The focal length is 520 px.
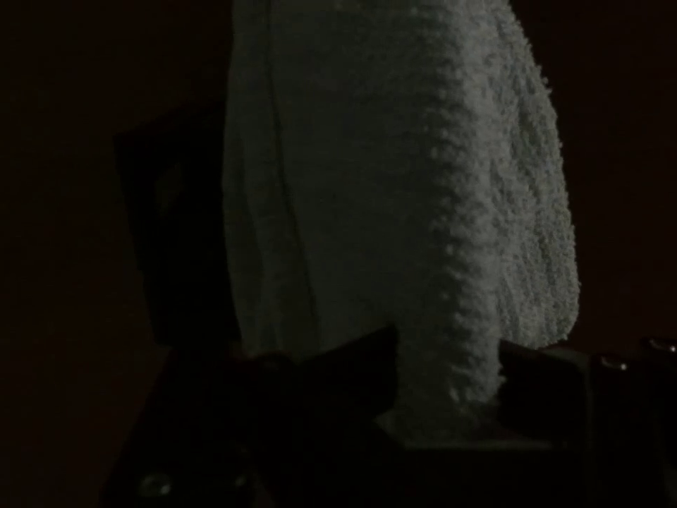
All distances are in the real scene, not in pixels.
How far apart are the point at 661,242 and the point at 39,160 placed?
0.39 metres

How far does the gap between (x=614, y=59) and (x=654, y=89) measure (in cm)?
3.1

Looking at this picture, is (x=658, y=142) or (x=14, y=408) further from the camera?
(x=14, y=408)

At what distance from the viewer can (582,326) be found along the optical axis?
1.204 ft

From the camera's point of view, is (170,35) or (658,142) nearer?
(170,35)

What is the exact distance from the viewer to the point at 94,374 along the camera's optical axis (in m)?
0.35

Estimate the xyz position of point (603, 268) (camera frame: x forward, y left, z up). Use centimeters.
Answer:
(35.1, -17.5, -1.0)

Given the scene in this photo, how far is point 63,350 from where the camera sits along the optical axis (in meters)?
0.34

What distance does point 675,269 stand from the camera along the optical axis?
35.6 cm

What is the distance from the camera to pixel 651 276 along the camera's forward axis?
0.36 metres

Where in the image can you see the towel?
[371,176]

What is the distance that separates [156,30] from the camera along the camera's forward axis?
27.4 cm

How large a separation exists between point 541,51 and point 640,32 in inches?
2.19

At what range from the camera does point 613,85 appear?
30.5 centimetres

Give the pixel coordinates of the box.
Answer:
(184, 247)

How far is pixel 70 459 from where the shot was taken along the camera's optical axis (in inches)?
14.80

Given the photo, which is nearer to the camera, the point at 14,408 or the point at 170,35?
the point at 170,35

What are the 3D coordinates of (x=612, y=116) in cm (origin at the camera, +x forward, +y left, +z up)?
(31.2, -16.1, 8.1)

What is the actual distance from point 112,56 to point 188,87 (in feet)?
0.14
